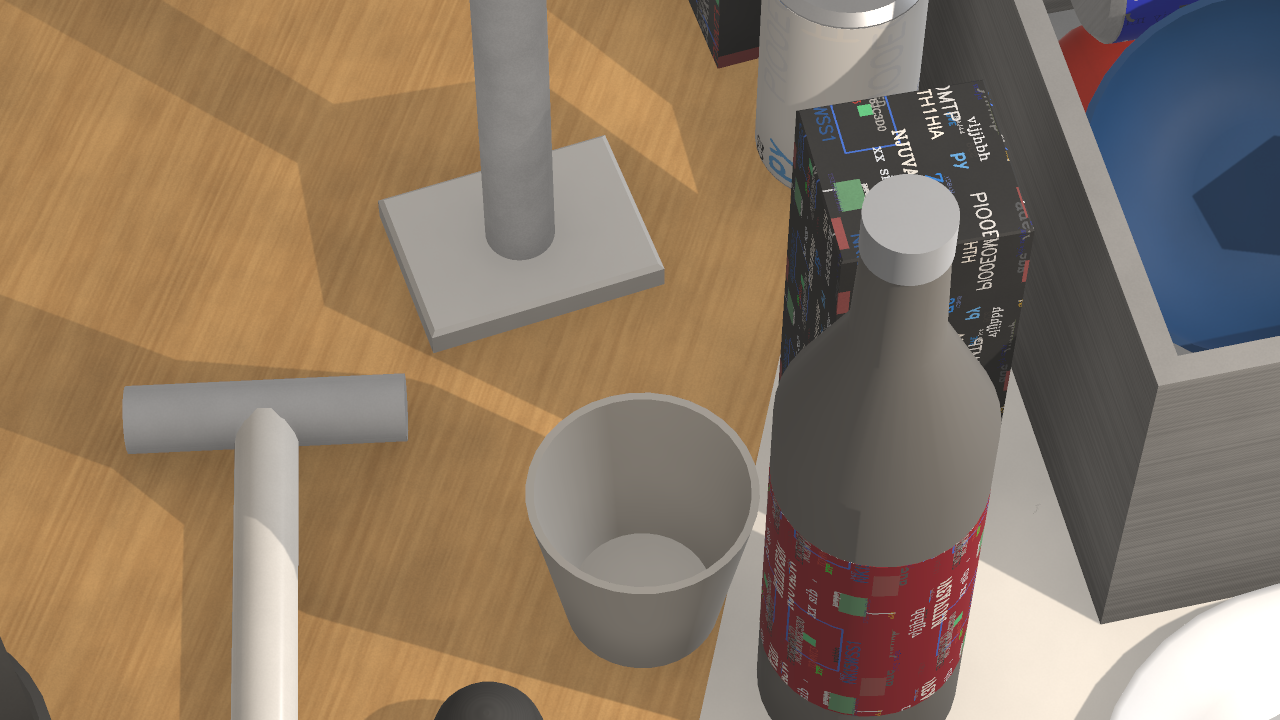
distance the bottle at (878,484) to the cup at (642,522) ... 0.22m
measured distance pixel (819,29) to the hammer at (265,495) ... 0.28m
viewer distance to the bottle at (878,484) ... 1.08m
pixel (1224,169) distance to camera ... 1.30m
